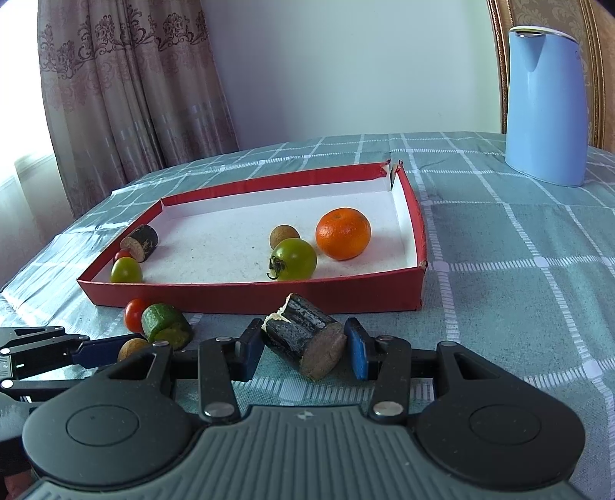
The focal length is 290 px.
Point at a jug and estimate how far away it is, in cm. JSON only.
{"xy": [543, 159], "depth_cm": 28.2}
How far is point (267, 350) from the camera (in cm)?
16.8
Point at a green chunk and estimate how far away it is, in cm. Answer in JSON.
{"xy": [163, 322], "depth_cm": 17.1}
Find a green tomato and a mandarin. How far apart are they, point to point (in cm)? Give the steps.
Green tomato: at (293, 259), depth: about 19.8 cm
Mandarin: at (342, 231), depth: about 21.7 cm
Difference in the image plane: about 4.2 cm
Depth difference = 21.7 - 19.8 = 1.9 cm
Straight-line distance = sqrt(difference in the image plane^2 + depth difference^2) = sqrt(4.2^2 + 1.9^2) = 4.6 cm
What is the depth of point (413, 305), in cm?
17.0
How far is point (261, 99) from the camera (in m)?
1.176
